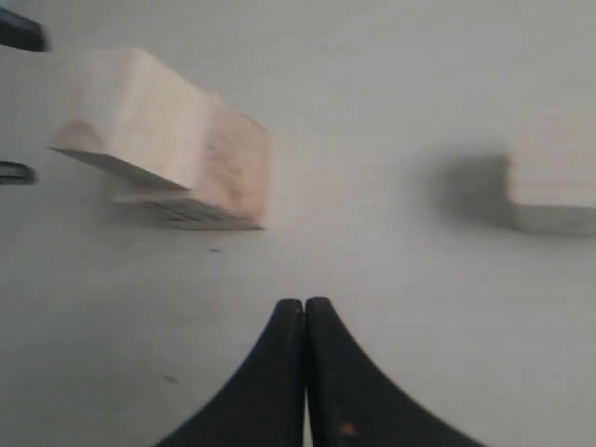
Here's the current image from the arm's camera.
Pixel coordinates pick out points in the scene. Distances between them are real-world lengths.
Straight-line distance, pixel [270, 69] to pixel [88, 413]: 32.5 cm.
Pixel [82, 129] and pixel [145, 363] are 20.6 cm apart.
Straight-line distance, pixel [145, 101] to pixel [286, 40]: 16.6 cm.
Depth comparison of pixel [270, 69] and pixel [82, 129]: the farther is pixel [270, 69].
Given pixel [253, 245] and pixel [145, 101], the farther one from the lens is pixel [253, 245].
